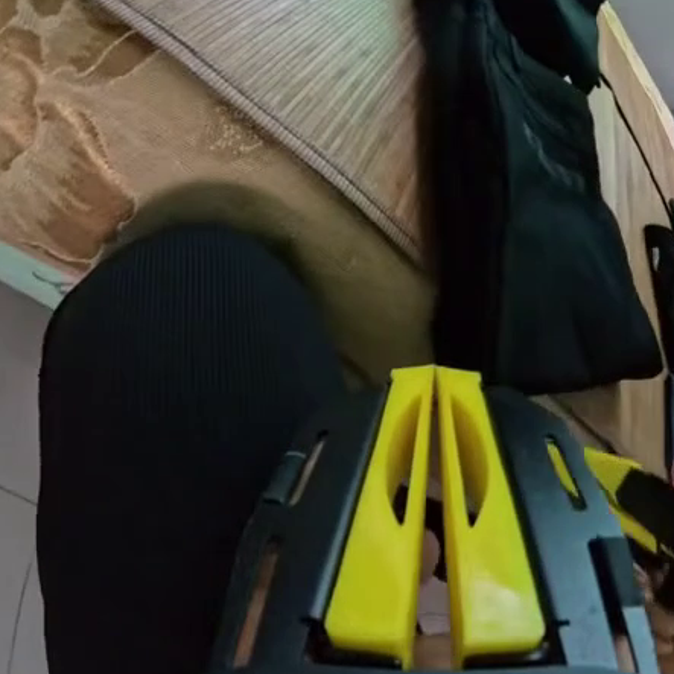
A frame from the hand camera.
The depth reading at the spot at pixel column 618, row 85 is 107.8 centimeters.
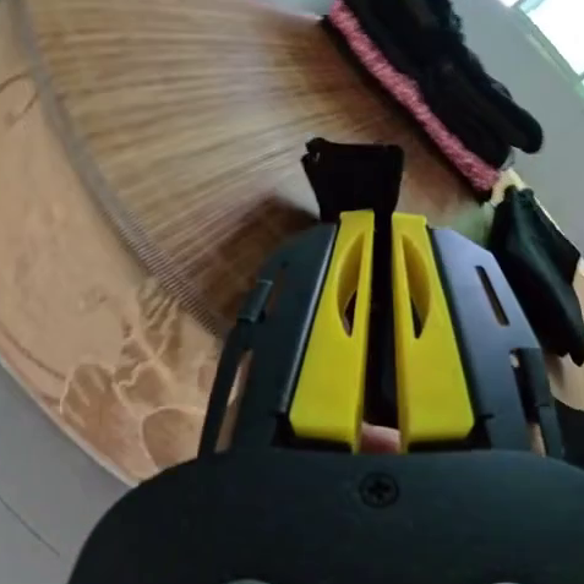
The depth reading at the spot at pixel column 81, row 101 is 32.9 centimeters.
